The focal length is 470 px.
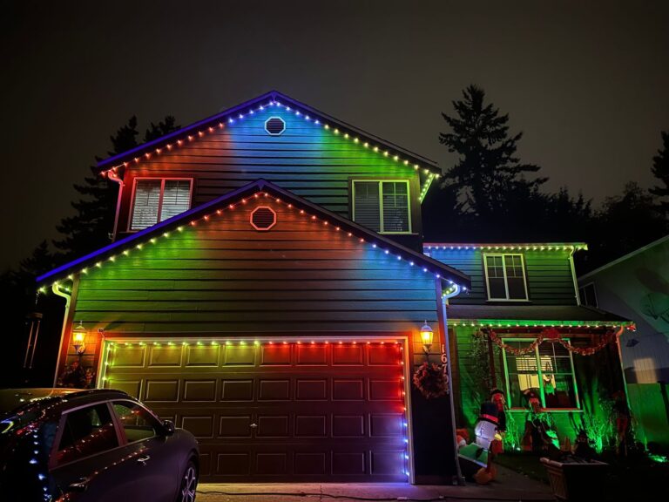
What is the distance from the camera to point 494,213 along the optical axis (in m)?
37.8

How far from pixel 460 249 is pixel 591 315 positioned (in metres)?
4.53

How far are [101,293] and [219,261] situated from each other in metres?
2.28

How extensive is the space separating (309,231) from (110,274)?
12.9 feet

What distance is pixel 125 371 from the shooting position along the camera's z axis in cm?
885

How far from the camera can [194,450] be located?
6.07m

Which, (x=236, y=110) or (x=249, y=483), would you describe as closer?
(x=249, y=483)

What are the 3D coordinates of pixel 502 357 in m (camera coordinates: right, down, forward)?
(5.09, 3.24, 14.17)

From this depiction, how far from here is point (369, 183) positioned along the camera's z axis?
12180mm

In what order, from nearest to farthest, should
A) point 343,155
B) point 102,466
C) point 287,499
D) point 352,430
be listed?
1. point 102,466
2. point 287,499
3. point 352,430
4. point 343,155

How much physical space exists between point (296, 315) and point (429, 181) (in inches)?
229

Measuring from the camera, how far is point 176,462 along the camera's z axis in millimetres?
5359

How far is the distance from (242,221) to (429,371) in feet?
15.1

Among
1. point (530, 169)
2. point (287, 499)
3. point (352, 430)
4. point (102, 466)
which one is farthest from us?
point (530, 169)

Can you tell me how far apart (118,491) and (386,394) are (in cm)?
560

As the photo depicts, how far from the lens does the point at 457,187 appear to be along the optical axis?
1570 inches

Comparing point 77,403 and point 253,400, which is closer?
point 77,403

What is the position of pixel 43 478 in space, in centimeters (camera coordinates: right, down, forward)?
(-213, 166, 341)

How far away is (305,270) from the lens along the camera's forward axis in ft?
30.0

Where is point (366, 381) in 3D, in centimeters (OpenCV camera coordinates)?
(61, 248, 890)

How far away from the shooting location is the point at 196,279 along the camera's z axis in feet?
29.7

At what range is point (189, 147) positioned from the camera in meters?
12.2

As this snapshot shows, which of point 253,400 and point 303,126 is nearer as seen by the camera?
point 253,400
